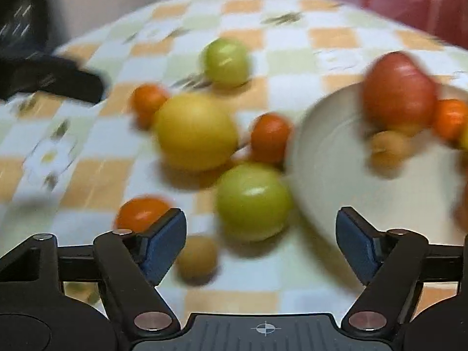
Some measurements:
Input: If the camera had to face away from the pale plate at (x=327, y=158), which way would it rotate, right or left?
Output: left
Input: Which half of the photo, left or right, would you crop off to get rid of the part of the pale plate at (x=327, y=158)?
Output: right
